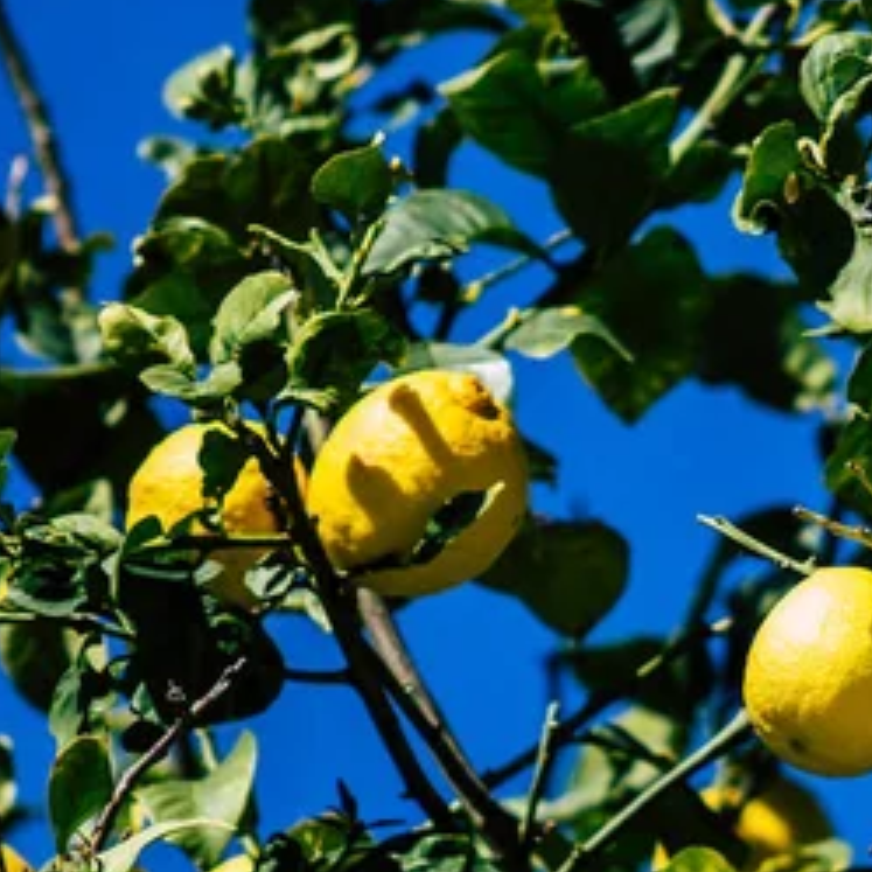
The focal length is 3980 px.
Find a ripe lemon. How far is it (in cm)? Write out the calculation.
Location: (421, 485)
Edges: (362, 579), (485, 383)
Span in pixels = √((485 - 362)² + (579 - 383)²) = 231 px
True span ≈ 8.0 cm
Depth = focal length × true span / span in pixels = 3980 × 8.0 / 231 = 137.8 cm
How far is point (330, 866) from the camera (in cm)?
141.4
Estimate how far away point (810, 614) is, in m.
1.374
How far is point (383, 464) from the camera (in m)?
1.369
